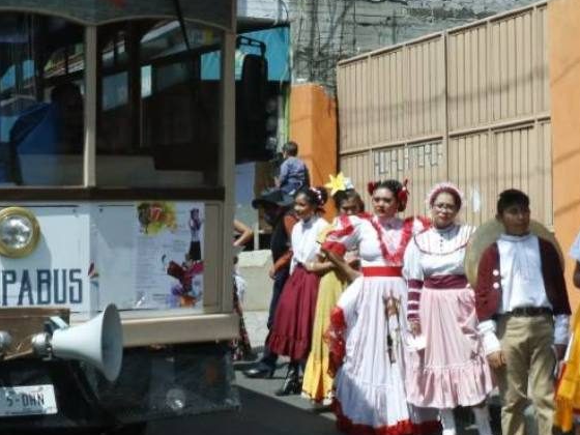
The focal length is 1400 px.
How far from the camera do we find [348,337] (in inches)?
400

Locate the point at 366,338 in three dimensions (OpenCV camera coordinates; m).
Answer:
(0.55, 0.87, 10.04)

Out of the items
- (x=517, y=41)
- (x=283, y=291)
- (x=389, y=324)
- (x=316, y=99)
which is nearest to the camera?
(x=389, y=324)

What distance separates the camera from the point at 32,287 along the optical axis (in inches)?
297

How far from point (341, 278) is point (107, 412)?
3518 millimetres

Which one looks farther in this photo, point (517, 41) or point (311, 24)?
point (311, 24)

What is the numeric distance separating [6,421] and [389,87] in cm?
1114

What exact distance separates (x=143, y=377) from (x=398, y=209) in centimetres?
305

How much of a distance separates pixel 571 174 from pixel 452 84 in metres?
3.35

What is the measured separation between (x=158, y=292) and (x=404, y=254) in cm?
257

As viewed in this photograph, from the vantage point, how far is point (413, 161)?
17249 millimetres

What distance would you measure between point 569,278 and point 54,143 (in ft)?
21.8

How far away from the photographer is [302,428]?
10384 mm

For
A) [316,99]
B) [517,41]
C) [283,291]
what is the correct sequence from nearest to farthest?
[283,291] < [517,41] < [316,99]

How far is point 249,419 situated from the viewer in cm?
1074

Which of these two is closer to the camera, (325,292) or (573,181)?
(325,292)

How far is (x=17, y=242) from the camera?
7.52 metres

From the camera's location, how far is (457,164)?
1622 cm

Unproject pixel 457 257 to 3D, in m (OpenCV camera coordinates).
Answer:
(1.14, 0.27, 9.59)

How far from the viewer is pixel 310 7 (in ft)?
62.9

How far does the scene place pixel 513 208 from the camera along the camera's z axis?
8105mm

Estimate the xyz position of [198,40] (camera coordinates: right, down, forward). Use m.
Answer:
(-0.54, -1.03, 8.21)

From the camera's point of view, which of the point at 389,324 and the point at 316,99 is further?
the point at 316,99
